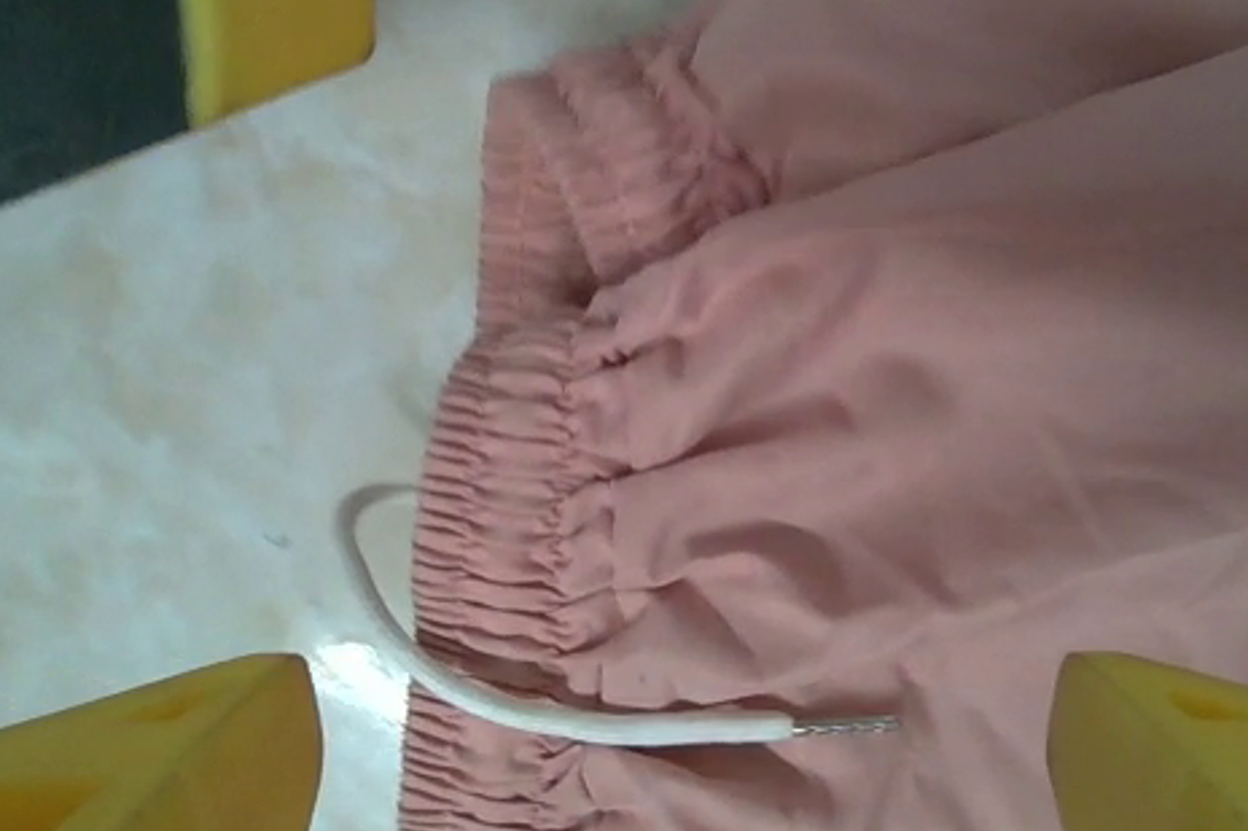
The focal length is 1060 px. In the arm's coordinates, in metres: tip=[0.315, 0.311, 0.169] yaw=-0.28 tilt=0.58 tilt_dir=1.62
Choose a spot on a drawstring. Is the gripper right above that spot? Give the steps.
Drawstring: pixel (531, 714)
Where the gripper would land: (798, 553)
Offset right in the image ~ -0.049 m
Offset up in the image ~ -0.030 m
Image right, in the arm's axes = (cos(yaw), sin(yaw)) = (cos(-0.28), sin(-0.28)) = (0.961, -0.276)
Image up, in the arm's axes = (-sin(yaw), cos(yaw)) = (0.276, 0.961)
Move = offset right * image right + offset up * image up = -0.049 * (0.961, -0.276) + (-0.030) * (0.276, 0.961) = (-0.055, -0.015) m
New position = tip + move = (0.315, 0.311) + (-0.055, -0.015) = (0.260, 0.296) m
Length of the move = sqrt((-0.055)**2 + (-0.015)**2) = 0.057 m
Lined up (within 0.02 m)? 0.057 >= 0.02, so no
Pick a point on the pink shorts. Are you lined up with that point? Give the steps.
Pink shorts: pixel (1034, 283)
Where the gripper would land: (798, 553)
Offset right in the image ~ 0.043 m
Offset up in the image ~ 0.049 m
Image right, in the arm's axes = (cos(yaw), sin(yaw)) = (cos(-0.28), sin(-0.28)) = (0.961, -0.276)
Image up, in the arm's axes = (-sin(yaw), cos(yaw)) = (0.276, 0.961)
Move = offset right * image right + offset up * image up = 0.043 * (0.961, -0.276) + 0.049 * (0.276, 0.961) = (0.055, 0.035) m
New position = tip + move = (0.315, 0.311) + (0.055, 0.035) = (0.370, 0.346) m
Length of the move = sqrt(0.055**2 + 0.035**2) = 0.065 m
Lined up (within 0.02 m)? 0.065 >= 0.02, so no
